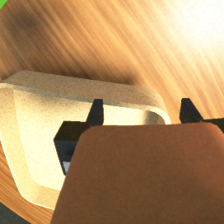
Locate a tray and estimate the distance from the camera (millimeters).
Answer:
(45, 114), 242 millimeters

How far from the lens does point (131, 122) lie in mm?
234

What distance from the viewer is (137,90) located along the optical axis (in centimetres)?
20.1

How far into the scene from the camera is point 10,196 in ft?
1.274

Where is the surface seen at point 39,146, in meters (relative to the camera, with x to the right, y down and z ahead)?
(-0.114, 0.058, 0.274)

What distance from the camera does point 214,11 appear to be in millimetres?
158

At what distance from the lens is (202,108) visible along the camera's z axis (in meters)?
0.219

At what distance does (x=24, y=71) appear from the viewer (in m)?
0.212

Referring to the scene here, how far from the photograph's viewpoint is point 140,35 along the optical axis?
18.2 centimetres

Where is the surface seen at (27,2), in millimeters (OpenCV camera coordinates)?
(-104, -122, 172)

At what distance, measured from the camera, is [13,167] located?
25.1 centimetres

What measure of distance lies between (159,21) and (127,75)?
0.230 feet
